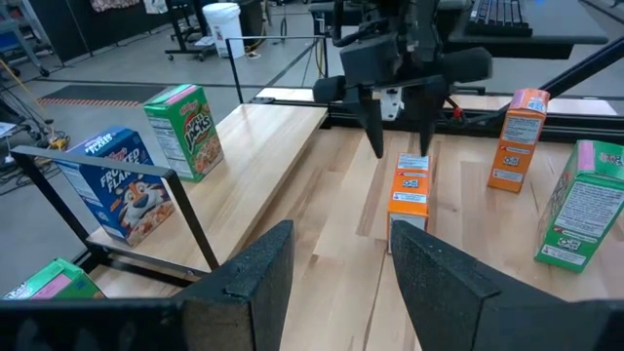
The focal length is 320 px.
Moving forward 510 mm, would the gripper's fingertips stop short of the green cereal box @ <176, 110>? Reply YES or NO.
NO.
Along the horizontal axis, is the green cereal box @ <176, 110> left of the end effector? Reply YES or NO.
YES.
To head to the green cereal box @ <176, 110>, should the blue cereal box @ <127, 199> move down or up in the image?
up
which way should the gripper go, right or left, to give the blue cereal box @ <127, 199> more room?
right
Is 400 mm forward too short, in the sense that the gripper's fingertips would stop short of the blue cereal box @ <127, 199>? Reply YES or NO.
NO.
